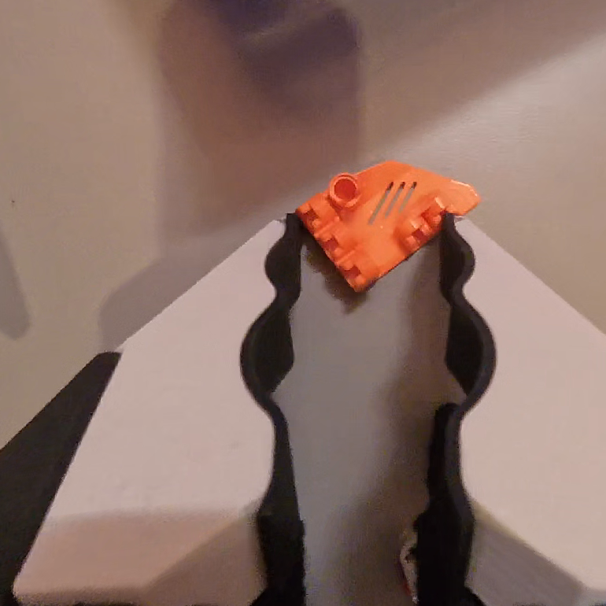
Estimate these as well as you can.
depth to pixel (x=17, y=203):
16 centimetres.
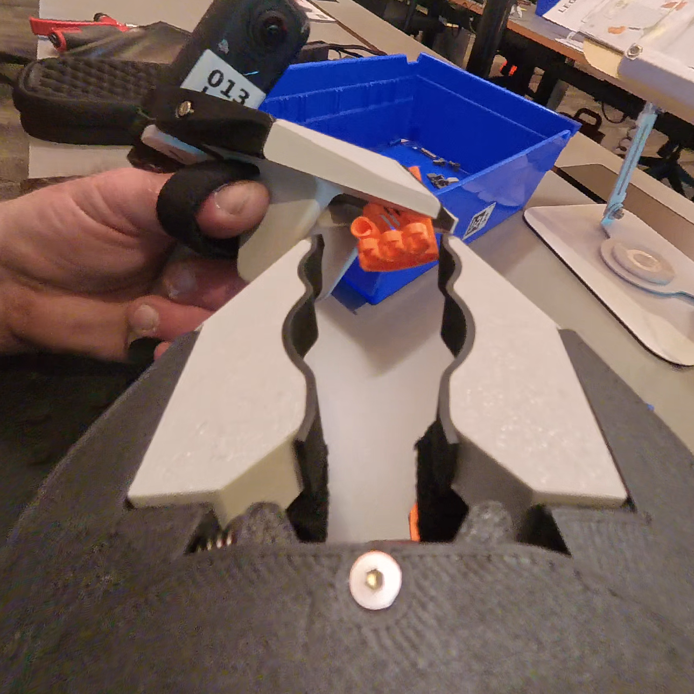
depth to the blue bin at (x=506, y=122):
43 centimetres.
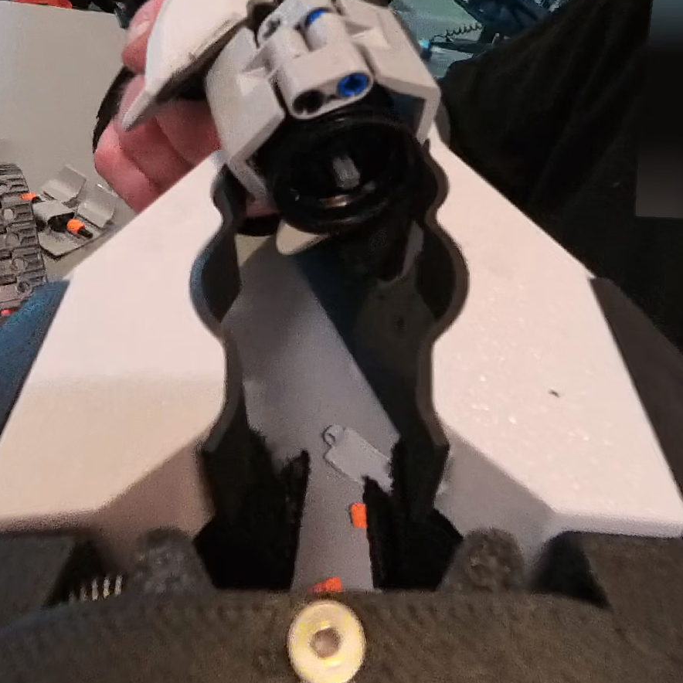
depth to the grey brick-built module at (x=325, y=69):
10 centimetres.
